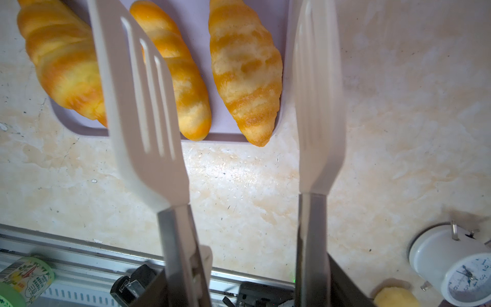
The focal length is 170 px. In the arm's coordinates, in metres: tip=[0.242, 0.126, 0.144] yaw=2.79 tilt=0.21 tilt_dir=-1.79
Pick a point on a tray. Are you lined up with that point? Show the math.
Tray: pixel (188, 12)
Spot straight below the gripper: (249, 162)
Error right in the picture ~ -0.064 m
Error up in the picture ~ 0.157 m
Picture right, in the arm's axes = (cos(yaw), sin(yaw)) = (cos(2.79), sin(2.79)) = (-0.939, 0.344)
Picture up, in the arm's axes = (-sin(yaw), cos(yaw)) = (-0.344, -0.939)
Move = error right * picture right + error up * picture up = -0.064 * (-0.939, 0.344) + 0.157 * (-0.344, -0.939) = (0.006, -0.169) m
Goal = tip + move = (0.242, 0.126) + (0.006, -0.169) = (0.248, -0.043) m
Length of the move = sqrt(0.006**2 + (-0.169)**2) = 0.169 m
Lined up (within 0.02 m)? 0.169 >= 0.02, so no
